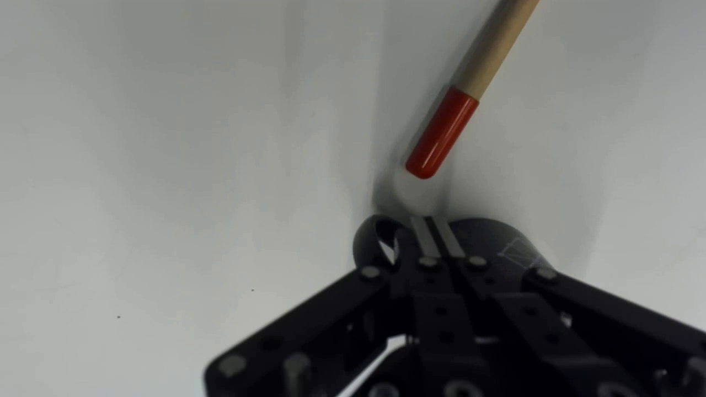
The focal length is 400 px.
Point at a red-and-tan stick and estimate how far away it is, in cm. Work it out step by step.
Pixel: (441, 132)
Opposite edges: (459, 77), (484, 92)
Span in pixels = √((484 − 459)² + (92 − 77)²) = 29 px
Real span ≈ 1.4 cm
Distance from the camera = focal length × real span / span in pixels = 400 × 1.4 / 29 = 19.3 cm
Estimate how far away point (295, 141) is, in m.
0.232
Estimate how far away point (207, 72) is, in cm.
22.5
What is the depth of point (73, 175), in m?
0.249
